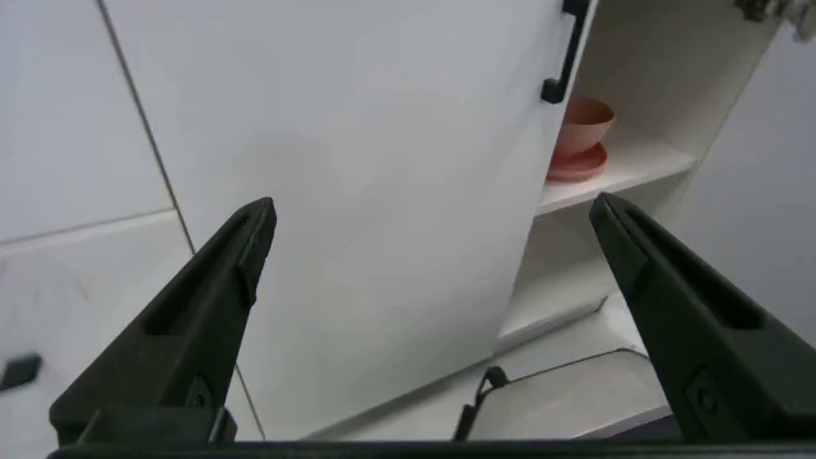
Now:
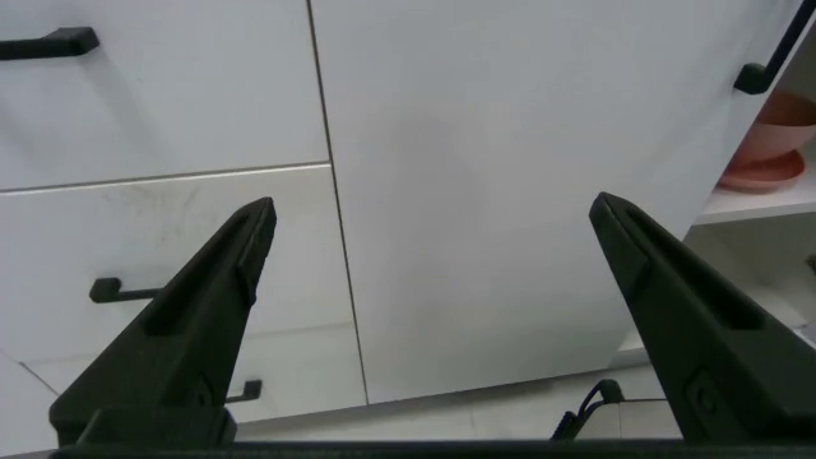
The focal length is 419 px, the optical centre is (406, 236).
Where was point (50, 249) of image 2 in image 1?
out of view
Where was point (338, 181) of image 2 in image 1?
[188, 226]
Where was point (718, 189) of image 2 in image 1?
[548, 182]
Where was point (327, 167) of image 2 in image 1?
[173, 214]
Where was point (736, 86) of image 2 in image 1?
[542, 97]
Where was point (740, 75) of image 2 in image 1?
[543, 89]
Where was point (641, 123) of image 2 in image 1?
[474, 134]
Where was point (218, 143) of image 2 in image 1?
[27, 204]
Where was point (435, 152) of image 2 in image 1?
[289, 183]
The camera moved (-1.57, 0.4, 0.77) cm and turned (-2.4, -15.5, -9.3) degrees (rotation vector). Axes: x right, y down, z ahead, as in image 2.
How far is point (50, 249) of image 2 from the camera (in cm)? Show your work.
Same point in image 1: out of view, so can't triangulate
Estimated depth ≈ 35.3 cm
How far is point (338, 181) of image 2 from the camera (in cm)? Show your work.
Same point in image 1: (188, 226)
Lens distortion: small
With the camera's turn undone = (188, 226) rotated by (2.4, 15.5, 9.3) degrees = (321, 187)
Shift in x = 321 − 338 = -17 px
Pixels from centre = 321 − 406 = -85 px
Depth = (focal length × move right − pixels from centre × move ahead) ÷ shift = (419 × (-1.57) − (-85) × 0.77) ÷ (-17) = (-657.83 − (-65.45)) ÷ (-17) = -592.38 ÷ (-17) = 34.8 cm
